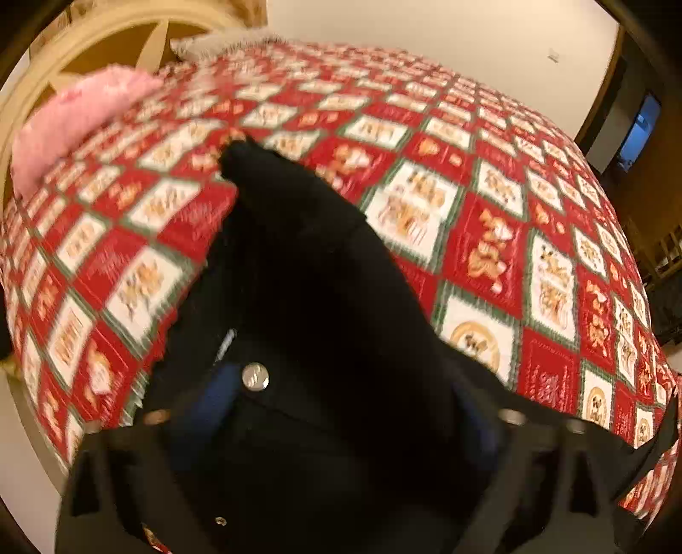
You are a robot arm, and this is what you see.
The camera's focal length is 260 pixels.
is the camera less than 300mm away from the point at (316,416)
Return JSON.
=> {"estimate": true}
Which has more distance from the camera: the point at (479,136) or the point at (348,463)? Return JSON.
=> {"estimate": "point at (479,136)"}
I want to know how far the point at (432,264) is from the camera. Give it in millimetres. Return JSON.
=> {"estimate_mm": 221}
